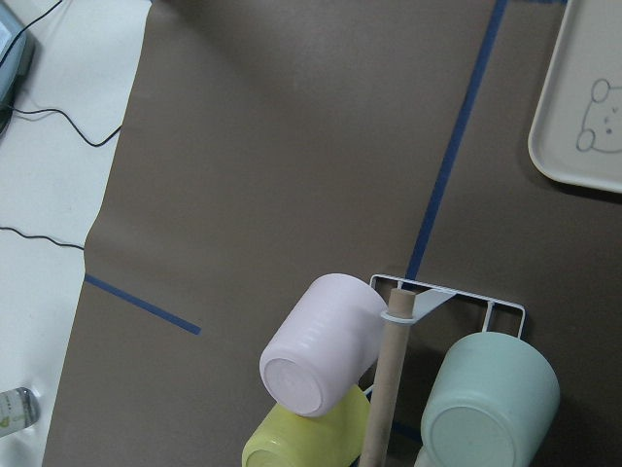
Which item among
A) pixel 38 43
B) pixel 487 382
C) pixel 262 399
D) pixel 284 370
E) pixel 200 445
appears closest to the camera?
pixel 487 382

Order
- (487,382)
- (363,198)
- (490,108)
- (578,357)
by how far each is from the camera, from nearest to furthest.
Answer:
(487,382)
(578,357)
(490,108)
(363,198)

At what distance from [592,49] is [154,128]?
0.458 m

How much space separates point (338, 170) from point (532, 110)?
178mm

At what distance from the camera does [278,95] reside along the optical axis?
48.1 cm

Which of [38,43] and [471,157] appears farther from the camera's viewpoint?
[38,43]

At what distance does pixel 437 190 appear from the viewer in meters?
0.411

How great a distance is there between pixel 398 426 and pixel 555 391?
0.568 feet

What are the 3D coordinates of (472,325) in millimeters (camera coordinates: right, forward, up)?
(141, 395, -78)

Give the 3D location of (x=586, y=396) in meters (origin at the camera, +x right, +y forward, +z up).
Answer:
(0.219, 0.358, -0.128)

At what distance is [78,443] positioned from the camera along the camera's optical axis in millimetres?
588

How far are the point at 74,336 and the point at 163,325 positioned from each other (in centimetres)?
15.2

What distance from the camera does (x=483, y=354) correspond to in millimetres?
280

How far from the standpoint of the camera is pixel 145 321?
0.546m

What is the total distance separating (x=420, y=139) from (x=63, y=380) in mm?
546

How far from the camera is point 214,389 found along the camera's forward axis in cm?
50.3

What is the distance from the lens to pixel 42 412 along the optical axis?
2.524 ft

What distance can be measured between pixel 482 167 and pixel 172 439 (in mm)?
448

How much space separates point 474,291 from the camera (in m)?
0.395

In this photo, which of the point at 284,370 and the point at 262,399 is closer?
the point at 284,370

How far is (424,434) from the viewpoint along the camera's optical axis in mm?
256

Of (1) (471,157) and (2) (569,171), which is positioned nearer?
(2) (569,171)

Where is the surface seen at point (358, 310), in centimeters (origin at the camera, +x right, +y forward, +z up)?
(3.3, 31.7, -5.2)
